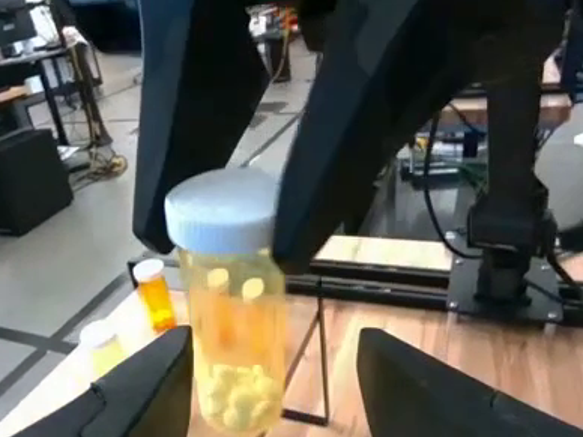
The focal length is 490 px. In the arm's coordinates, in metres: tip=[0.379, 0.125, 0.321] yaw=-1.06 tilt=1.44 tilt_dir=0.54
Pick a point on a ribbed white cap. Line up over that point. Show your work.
Ribbed white cap: at (218, 204)
Going straight down, the gripper lands at: (285, 351)
Offset right in the image ≈ -0.010 m
Offset up in the image ≈ 0.003 m
Image right, in the arm's axes = (cos(yaw), sin(yaw)) = (cos(-1.06), sin(-1.06)) = (0.489, -0.872)
Image up, in the arm's axes = (-sin(yaw), cos(yaw)) = (0.872, 0.489)
Move = offset right · image right + offset up · image up = -0.010 · (0.489, -0.872) + 0.003 · (0.872, 0.489) = (-0.002, 0.010) m
New position = tip + move = (0.379, 0.125) + (-0.002, 0.010) = (0.377, 0.135) m
Distance to move = √((-0.002)² + 0.010²) = 0.010 m
Lined up before moving (within 0.02 m)? 0.010 < 0.02, so yes
